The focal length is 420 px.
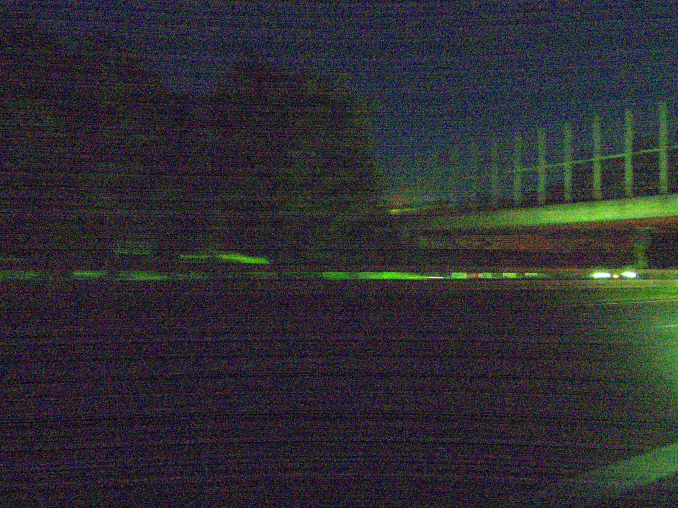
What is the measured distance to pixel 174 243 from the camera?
30745 mm

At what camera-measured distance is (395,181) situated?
1776 inches

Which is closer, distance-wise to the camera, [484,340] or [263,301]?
[484,340]

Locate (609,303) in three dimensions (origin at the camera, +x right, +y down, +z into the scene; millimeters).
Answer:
(9059, 1593, 13836)

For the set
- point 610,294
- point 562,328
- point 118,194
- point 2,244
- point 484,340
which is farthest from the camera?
point 2,244

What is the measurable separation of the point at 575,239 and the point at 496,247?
14.8 m

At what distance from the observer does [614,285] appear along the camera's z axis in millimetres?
16325

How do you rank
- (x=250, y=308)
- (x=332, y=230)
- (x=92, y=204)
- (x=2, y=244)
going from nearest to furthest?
(x=250, y=308), (x=92, y=204), (x=2, y=244), (x=332, y=230)

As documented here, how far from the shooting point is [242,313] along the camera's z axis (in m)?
9.52

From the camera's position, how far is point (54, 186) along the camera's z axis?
23767mm

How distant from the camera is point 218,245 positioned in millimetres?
30118

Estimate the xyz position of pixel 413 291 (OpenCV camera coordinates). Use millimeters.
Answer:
(2275, 1115, 12713)

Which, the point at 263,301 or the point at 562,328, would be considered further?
the point at 263,301

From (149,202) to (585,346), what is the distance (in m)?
25.9

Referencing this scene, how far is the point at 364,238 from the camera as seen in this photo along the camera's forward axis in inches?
1450

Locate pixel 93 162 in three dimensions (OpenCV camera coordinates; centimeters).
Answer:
(-1258, -452, 2164)

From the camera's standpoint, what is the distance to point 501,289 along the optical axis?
46.0 feet

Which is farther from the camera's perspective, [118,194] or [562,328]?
[118,194]

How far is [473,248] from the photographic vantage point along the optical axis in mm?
47754

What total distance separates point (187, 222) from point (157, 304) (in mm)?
22773

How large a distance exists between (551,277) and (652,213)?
19.7 metres

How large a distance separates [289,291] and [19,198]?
22.3m

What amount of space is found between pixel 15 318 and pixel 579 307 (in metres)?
13.9
